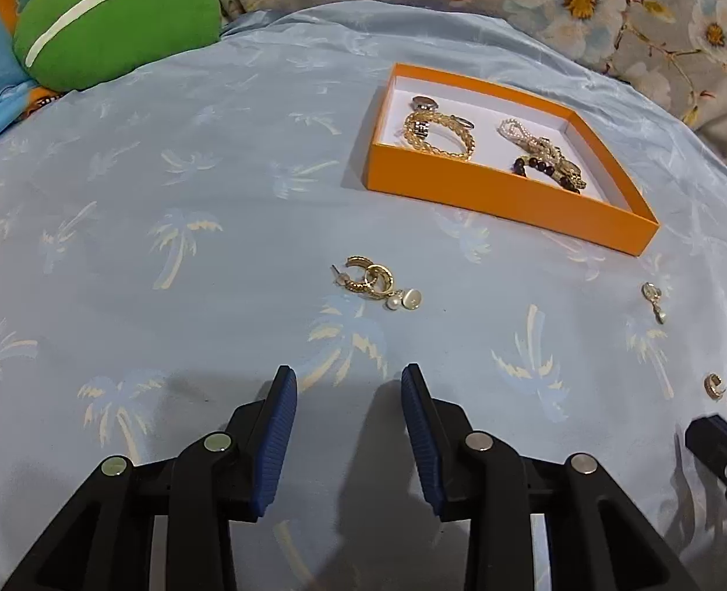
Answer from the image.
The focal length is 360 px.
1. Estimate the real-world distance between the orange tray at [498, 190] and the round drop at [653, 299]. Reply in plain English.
The distance separating the orange tray at [498, 190] and the round drop at [653, 299] is roughly 13.0 cm.
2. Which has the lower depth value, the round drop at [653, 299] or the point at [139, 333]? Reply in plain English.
Of the round drop at [653, 299] and the point at [139, 333], the lower depth value goes to the point at [139, 333].
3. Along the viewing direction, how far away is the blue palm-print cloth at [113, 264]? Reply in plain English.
The camera is separated from the blue palm-print cloth at [113, 264] by 15.2 cm.
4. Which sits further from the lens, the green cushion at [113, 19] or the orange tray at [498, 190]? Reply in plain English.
Comparing how far the orange tray at [498, 190] and the green cushion at [113, 19] are from the camera, the farther is the green cushion.
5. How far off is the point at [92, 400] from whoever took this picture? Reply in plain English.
Along the camera's viewing axis, the point at [92, 400] is 10.9 cm out.
